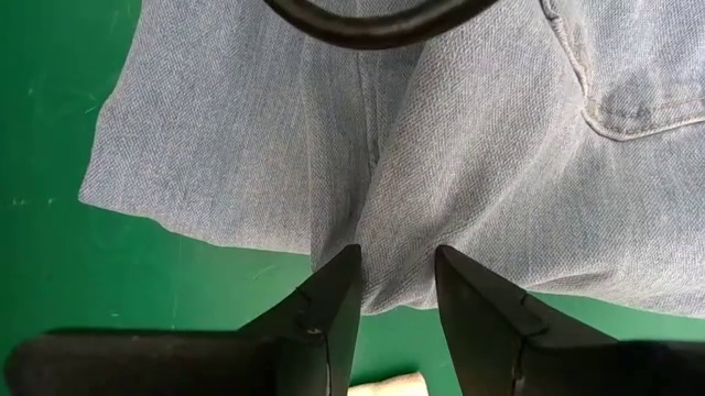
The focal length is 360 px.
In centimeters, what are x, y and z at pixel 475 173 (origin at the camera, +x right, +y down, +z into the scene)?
(4.2, -1.0, 12.5)

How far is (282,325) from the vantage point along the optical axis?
0.061 meters

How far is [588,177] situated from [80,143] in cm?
22.6

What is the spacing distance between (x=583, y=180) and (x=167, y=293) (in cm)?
19.6

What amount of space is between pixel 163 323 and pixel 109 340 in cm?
17.1

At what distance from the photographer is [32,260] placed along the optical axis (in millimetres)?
176

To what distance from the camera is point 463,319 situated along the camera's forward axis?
82 millimetres

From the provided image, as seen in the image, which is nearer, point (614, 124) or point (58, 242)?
point (614, 124)

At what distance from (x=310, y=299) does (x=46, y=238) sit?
0.586 feet

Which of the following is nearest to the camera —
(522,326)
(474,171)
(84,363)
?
(84,363)

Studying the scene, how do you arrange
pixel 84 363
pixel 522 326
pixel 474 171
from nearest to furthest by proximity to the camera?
pixel 84 363 < pixel 522 326 < pixel 474 171

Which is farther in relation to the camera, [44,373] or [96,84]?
[96,84]

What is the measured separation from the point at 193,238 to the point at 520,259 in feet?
0.476

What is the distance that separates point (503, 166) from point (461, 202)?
0.064 feet

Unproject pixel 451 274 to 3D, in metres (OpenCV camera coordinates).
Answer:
(0.024, 0.018, 0.089)

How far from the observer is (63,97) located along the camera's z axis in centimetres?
16.9

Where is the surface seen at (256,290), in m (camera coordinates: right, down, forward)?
(-0.051, 0.046, 0.182)

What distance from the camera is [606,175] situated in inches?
5.30

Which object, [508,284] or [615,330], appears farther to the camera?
[615,330]

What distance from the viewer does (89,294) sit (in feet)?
0.588

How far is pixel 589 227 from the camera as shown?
0.434 ft

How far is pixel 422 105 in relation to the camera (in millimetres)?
114

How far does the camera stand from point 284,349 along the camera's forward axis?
0.130 feet
